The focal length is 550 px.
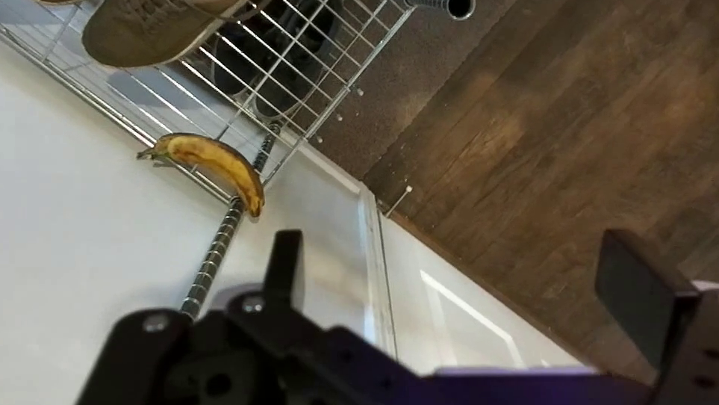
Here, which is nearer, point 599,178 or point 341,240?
point 341,240

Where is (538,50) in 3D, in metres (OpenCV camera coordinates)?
(0.441, -0.375, 1.356)

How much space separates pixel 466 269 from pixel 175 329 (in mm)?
1519

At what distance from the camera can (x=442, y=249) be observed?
5.130ft

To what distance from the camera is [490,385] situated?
0.311 feet

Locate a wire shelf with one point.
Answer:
[356, 67]

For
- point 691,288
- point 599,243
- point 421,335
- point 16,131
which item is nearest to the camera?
point 691,288

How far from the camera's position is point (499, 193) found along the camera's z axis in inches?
59.22

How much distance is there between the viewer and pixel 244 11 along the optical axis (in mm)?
718

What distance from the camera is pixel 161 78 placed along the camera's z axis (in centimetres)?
107.8

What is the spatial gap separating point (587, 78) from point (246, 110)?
0.850 m

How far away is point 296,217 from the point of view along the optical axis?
1028 millimetres

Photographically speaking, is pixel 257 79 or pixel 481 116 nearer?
pixel 257 79

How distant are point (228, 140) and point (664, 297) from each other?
0.975 metres

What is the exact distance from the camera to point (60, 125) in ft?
2.384

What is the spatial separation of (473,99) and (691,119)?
1.886 ft

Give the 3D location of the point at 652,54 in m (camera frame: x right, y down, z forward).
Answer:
(0.725, -0.366, 1.367)

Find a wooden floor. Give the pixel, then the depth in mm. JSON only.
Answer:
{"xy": [581, 119], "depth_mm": 1429}

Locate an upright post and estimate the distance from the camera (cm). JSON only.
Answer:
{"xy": [211, 257], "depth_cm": 63.6}

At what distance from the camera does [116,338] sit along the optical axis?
0.100m
